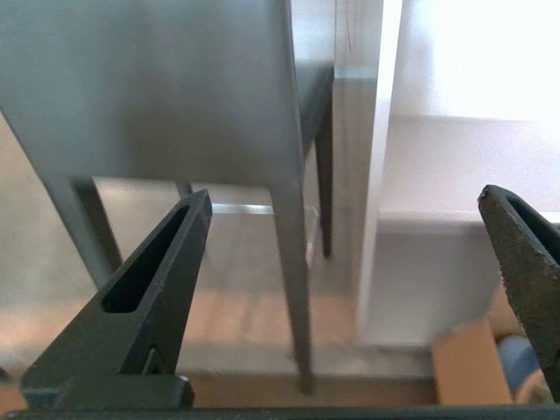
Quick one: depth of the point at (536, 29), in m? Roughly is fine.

0.63 metres

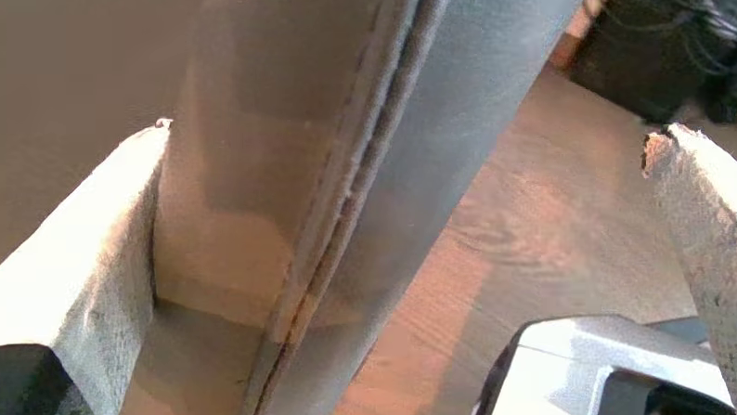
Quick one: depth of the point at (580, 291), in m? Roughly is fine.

1.07 metres

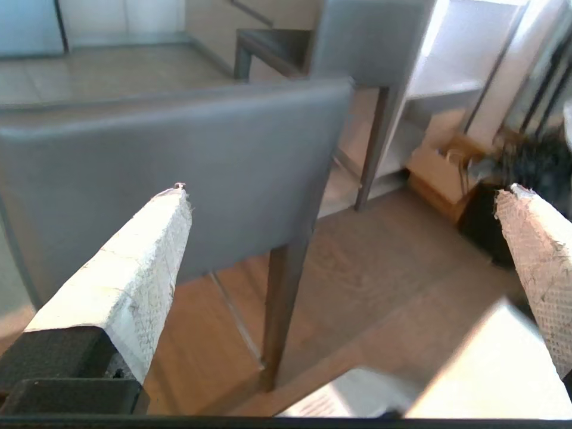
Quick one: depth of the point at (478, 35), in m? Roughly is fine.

1.60 metres

